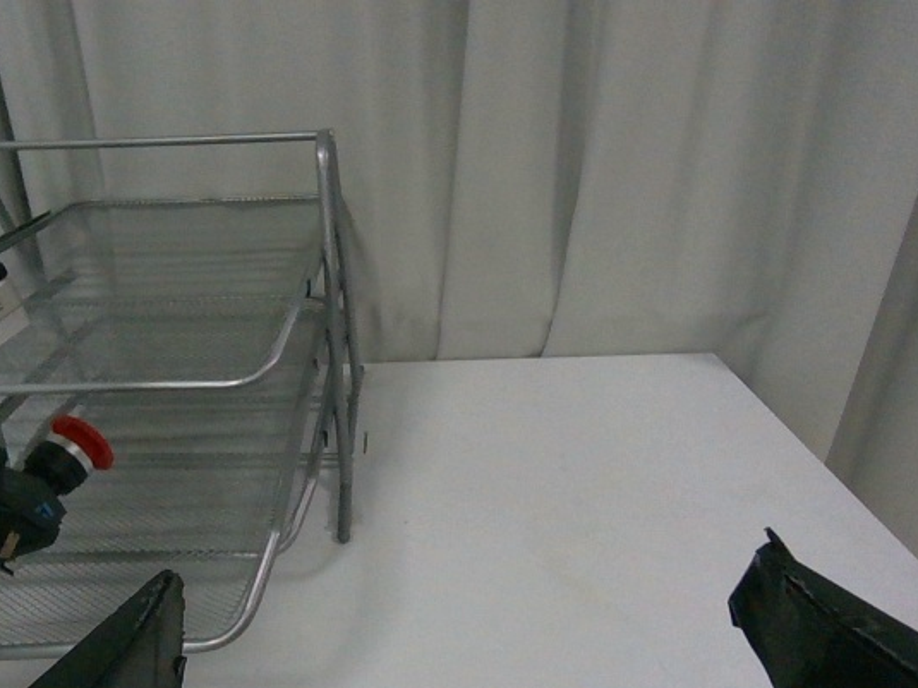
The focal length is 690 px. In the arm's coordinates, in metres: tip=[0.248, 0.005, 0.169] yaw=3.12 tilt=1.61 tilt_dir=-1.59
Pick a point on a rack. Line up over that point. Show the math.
Rack: at (335, 259)
Spot straight below the gripper: below the picture
Offset right in the picture ≈ -0.043 m
Offset up in the picture ≈ 0.392 m
Picture right, in the arm's axes = (cos(yaw), sin(yaw)) = (cos(3.12), sin(3.12)) = (-1.000, 0.022)
Picture up, in the arm's axes = (-sin(yaw), cos(yaw)) = (-0.022, -1.000)
Move = offset right * picture right + offset up * picture up = -0.043 * (-1.000, 0.022) + 0.392 * (-0.022, -1.000) = (0.034, -0.393) m
Goal = tip + move = (0.248, 0.005) + (0.034, -0.393) = (0.282, -0.388) m
Distance to move = sqrt(0.034^2 + (-0.393)^2) = 0.394 m
Lined up before moving (within 0.02 m)? 0.394 >= 0.02, so no
